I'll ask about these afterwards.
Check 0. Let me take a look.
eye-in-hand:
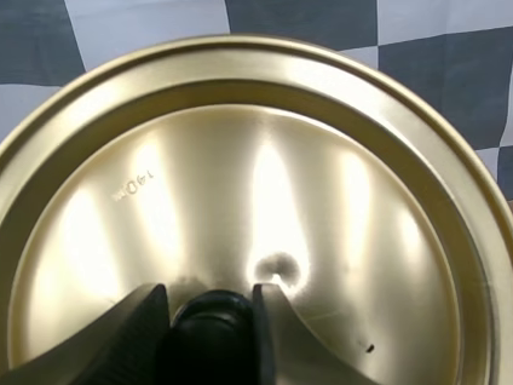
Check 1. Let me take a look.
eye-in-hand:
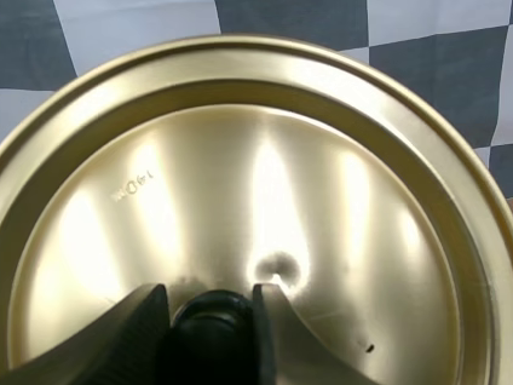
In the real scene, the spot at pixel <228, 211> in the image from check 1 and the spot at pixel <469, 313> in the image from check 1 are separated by 8 centimeters, point to point.
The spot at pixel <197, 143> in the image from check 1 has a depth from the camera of 16 centimeters.
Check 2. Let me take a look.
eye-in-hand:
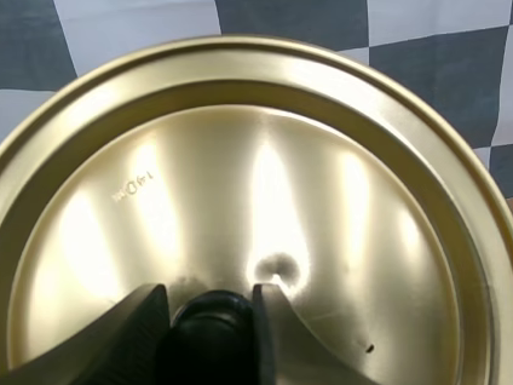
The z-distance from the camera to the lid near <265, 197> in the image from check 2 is 15 centimeters.
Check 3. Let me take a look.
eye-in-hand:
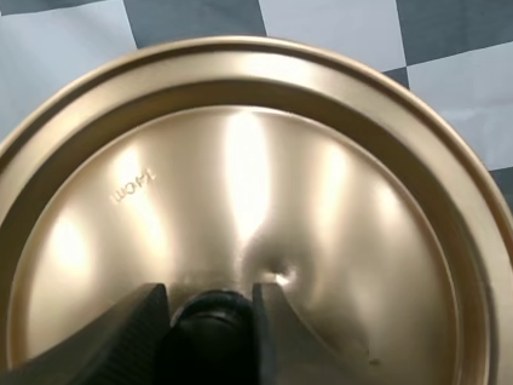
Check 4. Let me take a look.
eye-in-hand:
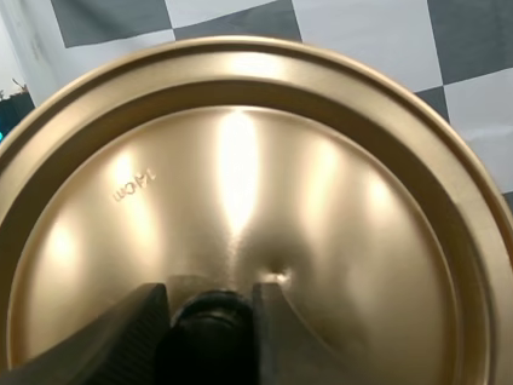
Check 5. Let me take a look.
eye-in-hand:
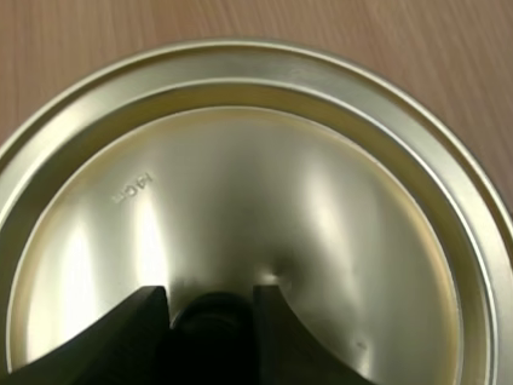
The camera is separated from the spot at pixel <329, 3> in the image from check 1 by 48 centimeters.
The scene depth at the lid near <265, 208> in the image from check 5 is 14 centimeters.
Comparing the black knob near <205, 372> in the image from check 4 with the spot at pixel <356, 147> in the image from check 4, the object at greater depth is the spot at pixel <356, 147> in the image from check 4.
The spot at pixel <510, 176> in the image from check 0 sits 60 centimeters from the camera.
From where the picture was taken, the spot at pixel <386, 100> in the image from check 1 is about 15 centimeters away.
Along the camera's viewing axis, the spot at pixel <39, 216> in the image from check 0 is 16 centimeters out.
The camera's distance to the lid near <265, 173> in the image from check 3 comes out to 15 centimeters.
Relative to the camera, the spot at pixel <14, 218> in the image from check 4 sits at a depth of 15 centimeters.
